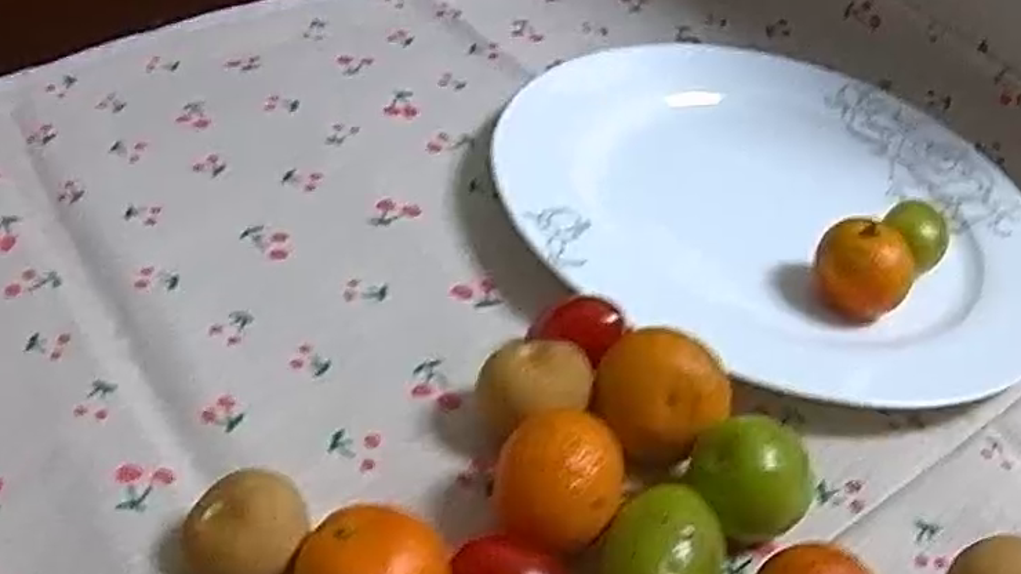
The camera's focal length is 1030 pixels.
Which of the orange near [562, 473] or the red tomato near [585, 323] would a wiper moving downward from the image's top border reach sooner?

the red tomato

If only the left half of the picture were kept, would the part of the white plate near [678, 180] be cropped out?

yes

